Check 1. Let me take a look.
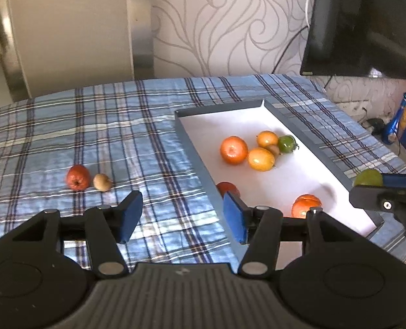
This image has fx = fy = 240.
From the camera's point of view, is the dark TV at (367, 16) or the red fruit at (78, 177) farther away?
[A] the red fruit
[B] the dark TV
B
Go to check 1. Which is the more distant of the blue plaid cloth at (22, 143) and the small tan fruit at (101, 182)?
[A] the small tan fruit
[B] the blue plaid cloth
B
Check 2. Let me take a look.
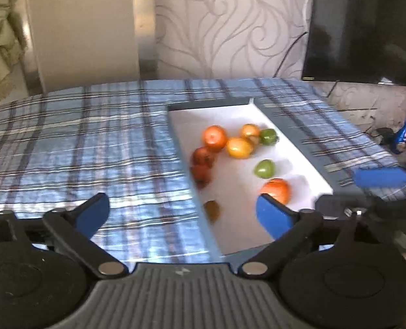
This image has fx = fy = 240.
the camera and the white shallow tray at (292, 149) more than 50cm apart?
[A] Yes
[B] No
B
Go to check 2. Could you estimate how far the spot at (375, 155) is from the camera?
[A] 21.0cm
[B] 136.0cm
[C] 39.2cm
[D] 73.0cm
C
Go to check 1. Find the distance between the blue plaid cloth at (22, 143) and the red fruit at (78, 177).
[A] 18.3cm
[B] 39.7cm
A
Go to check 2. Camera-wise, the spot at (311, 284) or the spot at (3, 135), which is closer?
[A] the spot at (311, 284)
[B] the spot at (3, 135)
A
